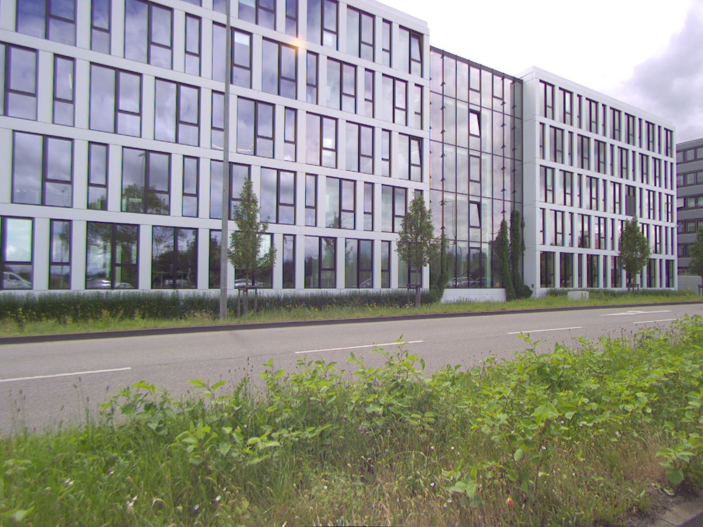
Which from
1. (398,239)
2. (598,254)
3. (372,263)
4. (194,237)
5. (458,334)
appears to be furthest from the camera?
(598,254)

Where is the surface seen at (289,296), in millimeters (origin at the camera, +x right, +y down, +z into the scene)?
(-3337, 1696, 23396)

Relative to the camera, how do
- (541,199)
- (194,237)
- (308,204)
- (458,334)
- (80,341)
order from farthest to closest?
(541,199)
(308,204)
(194,237)
(458,334)
(80,341)

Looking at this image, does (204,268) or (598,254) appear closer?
(204,268)

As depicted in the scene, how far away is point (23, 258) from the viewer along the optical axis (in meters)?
18.5

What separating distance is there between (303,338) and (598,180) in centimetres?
4142

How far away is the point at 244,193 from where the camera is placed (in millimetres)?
19129

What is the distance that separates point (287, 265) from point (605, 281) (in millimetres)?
32841

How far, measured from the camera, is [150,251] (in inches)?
827

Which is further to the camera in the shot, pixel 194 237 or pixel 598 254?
pixel 598 254

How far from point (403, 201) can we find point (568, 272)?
19453 mm

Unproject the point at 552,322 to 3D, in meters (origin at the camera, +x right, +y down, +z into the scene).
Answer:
(5.81, 1.62, 12.42)

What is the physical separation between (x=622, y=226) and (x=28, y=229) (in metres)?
38.6

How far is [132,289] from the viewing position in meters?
20.4

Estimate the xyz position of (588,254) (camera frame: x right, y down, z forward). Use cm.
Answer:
(2230, -83, 4056)

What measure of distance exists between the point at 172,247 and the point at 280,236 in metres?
5.67

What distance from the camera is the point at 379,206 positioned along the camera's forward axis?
28118 millimetres

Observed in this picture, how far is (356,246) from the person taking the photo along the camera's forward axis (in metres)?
27.2

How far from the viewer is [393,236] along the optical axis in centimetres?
2849

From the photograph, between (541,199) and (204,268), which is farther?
(541,199)

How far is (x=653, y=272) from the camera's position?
153 ft

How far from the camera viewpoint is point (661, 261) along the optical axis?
47476 millimetres

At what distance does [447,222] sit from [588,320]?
2648cm
